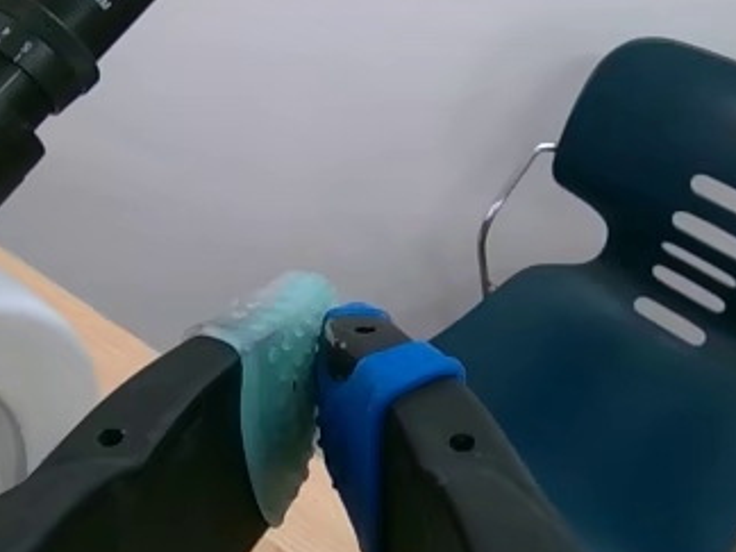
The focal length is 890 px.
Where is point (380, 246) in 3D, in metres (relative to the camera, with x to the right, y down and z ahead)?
(0.020, -0.044, 1.368)

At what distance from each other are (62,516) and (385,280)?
4.398 feet

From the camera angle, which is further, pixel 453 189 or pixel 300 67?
pixel 453 189

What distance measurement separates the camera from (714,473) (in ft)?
3.442

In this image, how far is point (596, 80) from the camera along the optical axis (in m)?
1.112

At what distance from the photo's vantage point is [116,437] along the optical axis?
0.089 m

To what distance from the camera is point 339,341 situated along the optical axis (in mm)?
112

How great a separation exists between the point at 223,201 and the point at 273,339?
1181mm

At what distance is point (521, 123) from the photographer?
125.6 cm

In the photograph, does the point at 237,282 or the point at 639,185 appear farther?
the point at 237,282

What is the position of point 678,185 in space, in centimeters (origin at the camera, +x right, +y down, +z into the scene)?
(39.2, -11.5, 111.7)

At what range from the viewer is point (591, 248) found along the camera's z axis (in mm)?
1391

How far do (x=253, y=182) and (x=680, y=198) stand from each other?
575mm

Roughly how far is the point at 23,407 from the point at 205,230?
38.83 inches

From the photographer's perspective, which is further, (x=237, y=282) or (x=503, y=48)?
(x=237, y=282)

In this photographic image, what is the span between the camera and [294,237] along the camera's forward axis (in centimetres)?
133.1

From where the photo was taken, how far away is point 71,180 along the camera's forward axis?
1212 mm

